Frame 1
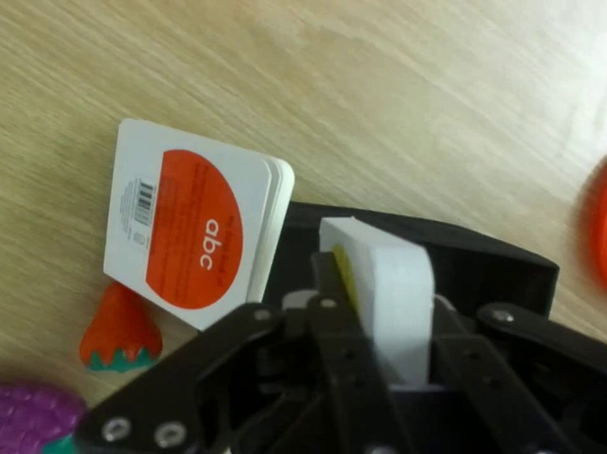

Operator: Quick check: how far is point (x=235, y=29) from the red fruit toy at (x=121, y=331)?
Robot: 17.8 cm.
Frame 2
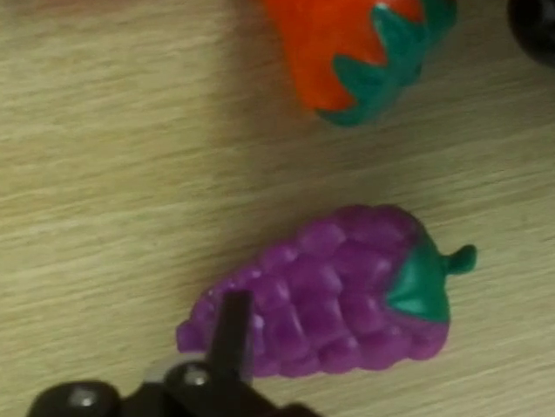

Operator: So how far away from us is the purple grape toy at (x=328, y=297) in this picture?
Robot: 16.7 cm.
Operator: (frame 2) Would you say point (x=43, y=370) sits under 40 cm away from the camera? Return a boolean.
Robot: True
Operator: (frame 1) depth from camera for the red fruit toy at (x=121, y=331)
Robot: 24.2 cm.
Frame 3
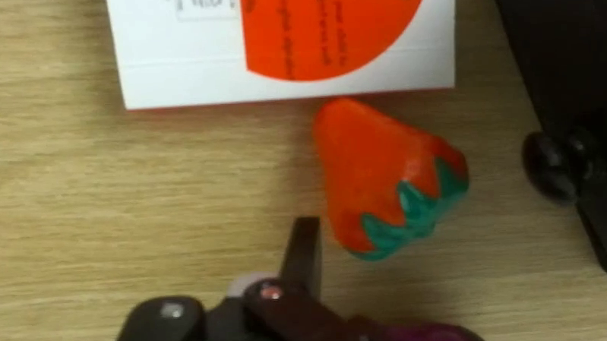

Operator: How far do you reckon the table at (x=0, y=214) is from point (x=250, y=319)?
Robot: 11.1 cm.
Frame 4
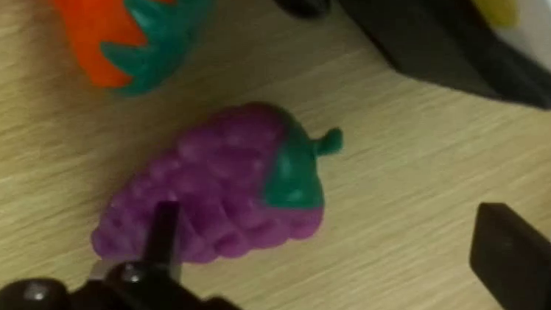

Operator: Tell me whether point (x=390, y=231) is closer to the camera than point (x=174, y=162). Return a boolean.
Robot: False
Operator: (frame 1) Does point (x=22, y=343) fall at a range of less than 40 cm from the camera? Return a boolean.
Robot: True
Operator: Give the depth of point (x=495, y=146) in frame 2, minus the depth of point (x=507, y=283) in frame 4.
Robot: 4.8 cm.
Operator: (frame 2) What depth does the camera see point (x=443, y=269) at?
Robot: 17.4 cm.
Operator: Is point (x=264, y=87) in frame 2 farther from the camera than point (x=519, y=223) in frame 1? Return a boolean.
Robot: False
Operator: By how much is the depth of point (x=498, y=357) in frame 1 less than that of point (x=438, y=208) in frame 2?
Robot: 9.9 cm.
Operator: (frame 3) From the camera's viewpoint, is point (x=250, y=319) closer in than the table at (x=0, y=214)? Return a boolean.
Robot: True
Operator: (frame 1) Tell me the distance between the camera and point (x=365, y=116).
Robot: 28.7 cm.
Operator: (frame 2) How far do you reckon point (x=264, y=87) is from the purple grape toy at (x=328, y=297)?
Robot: 6.1 cm.
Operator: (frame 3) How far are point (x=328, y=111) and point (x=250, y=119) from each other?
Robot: 2.8 cm.
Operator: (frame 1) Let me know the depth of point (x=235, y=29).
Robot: 25.9 cm.
